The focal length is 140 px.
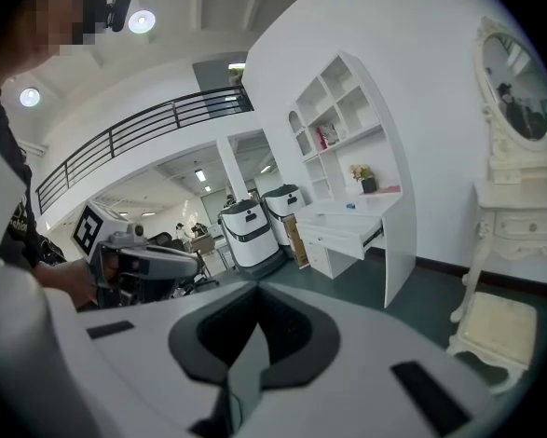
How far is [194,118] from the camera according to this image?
7.321ft

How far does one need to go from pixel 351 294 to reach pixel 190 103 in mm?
4112

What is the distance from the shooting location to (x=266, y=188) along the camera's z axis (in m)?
4.888

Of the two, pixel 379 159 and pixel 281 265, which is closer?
pixel 379 159

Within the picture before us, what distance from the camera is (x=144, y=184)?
2679mm

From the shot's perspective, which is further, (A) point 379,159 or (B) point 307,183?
(B) point 307,183

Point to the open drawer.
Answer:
(348,225)

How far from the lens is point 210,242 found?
4058mm

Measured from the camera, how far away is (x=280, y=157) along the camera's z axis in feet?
8.314

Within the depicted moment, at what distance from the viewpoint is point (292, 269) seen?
1896mm

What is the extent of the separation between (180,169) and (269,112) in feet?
9.086

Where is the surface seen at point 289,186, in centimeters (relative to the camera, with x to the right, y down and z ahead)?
(23.9, -48.1, 206.8)

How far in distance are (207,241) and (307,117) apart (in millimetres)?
4073

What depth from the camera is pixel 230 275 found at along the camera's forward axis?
2.299m

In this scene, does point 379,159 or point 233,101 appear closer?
point 379,159

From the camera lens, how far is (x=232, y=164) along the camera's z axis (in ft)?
8.053

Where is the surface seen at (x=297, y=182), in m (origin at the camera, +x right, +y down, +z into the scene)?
(0.423, -0.635, 2.373)

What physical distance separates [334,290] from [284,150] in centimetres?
221.4
